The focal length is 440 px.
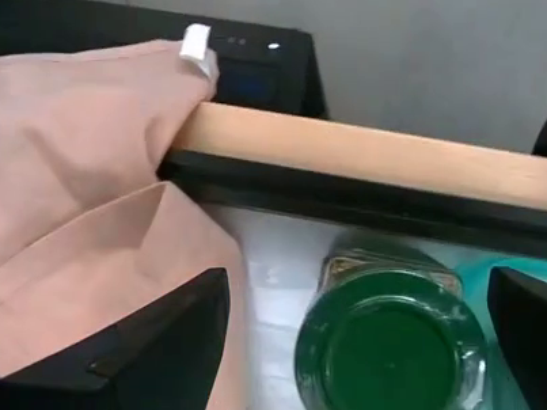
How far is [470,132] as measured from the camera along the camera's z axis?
3.251 ft

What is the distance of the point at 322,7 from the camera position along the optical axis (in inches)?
41.27

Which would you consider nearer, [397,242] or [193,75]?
[397,242]

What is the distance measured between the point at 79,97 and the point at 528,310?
0.202 m

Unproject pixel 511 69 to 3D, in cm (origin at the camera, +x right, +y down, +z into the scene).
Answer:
(55.1, -31.4, 97.5)

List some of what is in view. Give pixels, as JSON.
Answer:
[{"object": "green jar", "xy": [394, 363]}]

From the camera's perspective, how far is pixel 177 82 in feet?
0.721

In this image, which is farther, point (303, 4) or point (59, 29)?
point (303, 4)

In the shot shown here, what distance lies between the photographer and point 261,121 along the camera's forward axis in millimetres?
215

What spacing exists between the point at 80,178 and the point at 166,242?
54 millimetres

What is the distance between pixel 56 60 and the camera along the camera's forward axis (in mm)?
245

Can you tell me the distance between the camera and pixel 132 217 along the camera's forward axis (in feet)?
0.656

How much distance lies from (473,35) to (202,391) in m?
1.105

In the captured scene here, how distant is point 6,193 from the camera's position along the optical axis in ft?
0.693

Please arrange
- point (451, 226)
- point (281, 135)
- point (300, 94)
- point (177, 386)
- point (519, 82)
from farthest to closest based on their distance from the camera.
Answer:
point (519, 82), point (300, 94), point (281, 135), point (451, 226), point (177, 386)

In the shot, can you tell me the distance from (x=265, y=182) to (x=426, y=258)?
0.081m

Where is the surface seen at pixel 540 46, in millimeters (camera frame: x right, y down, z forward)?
(619, -367, 964)

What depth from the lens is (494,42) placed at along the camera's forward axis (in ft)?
3.217
